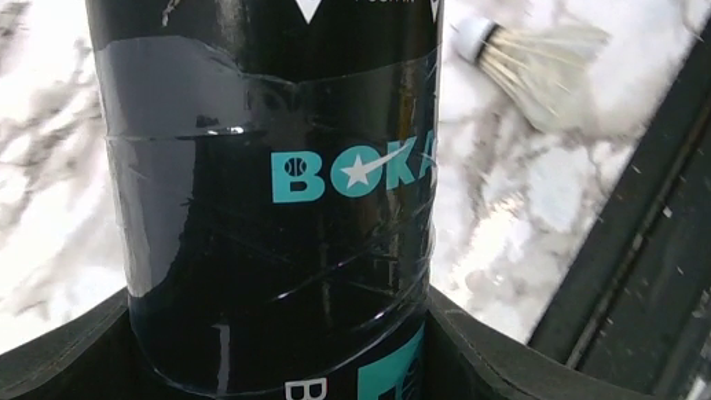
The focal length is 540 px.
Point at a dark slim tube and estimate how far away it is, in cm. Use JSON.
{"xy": [271, 113], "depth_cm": 7.6}
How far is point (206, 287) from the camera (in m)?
0.086
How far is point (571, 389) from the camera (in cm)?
7.5
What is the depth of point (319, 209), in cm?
8.2
